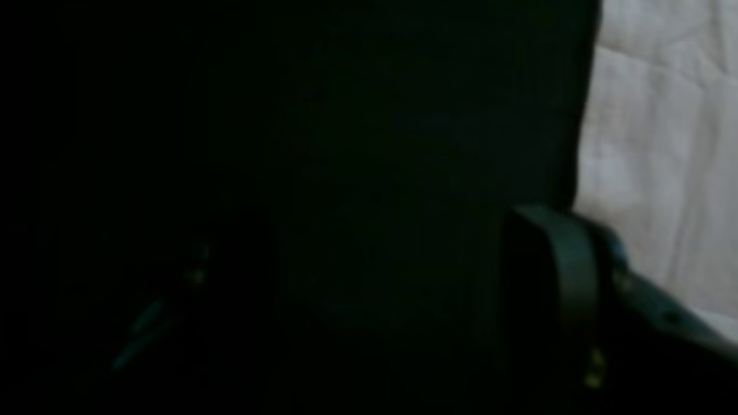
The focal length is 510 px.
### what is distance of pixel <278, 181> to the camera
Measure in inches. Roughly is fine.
Roughly 9 inches.

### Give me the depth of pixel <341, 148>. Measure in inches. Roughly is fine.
Around 9 inches.

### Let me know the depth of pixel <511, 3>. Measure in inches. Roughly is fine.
It's roughly 10 inches from the lens.

